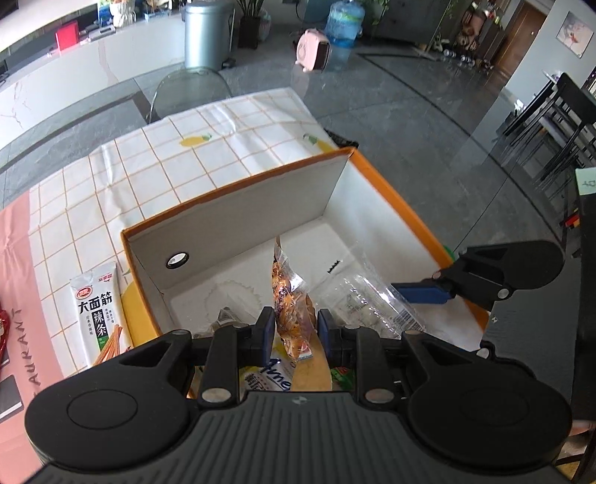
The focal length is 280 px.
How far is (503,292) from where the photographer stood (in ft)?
0.407

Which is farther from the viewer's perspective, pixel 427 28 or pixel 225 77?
pixel 427 28

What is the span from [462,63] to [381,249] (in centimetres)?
423.1

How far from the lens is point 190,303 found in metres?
0.251

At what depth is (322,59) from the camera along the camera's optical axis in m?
1.281

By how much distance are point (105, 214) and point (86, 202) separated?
1.67 inches

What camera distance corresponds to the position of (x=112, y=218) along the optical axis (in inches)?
10.81

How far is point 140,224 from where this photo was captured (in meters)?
0.159

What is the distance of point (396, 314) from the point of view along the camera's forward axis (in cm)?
20.4

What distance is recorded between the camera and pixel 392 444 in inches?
1.71

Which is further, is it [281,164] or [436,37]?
[436,37]

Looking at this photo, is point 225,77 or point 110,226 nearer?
point 110,226

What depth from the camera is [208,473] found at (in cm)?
3.6

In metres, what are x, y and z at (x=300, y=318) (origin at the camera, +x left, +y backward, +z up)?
(-0.001, -0.141, -0.036)

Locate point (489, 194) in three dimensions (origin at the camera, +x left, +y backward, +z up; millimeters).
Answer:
(-978, -1155, 276)

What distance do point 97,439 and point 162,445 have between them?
16mm

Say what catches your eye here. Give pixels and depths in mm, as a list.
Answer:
- orange box (387,194): 233 mm
- orange snack bag (289,298): 146 mm

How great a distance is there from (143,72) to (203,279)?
1.494 meters
